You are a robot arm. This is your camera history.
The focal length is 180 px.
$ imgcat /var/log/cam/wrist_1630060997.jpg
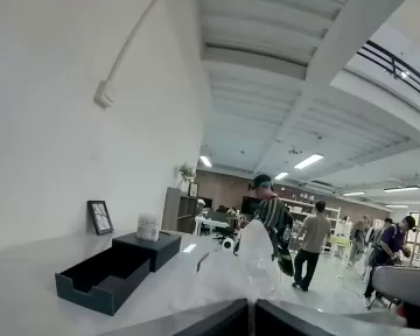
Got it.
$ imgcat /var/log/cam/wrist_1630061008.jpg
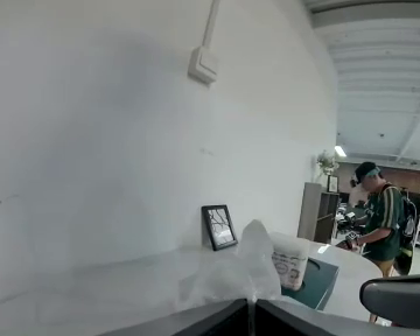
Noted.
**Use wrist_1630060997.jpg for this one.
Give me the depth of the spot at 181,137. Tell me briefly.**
1.79 m, roughly.

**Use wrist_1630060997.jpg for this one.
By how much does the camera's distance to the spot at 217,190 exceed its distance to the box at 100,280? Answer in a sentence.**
It's 3.96 m farther away.

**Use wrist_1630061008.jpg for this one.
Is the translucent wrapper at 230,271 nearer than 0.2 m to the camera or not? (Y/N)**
Y

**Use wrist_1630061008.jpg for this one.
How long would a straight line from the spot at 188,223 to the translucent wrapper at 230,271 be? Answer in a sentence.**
I get 0.47 m.

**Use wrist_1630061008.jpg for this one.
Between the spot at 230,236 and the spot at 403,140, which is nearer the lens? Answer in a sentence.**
It's the spot at 230,236.

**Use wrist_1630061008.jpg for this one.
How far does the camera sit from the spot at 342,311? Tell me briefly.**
Approximately 0.20 m.

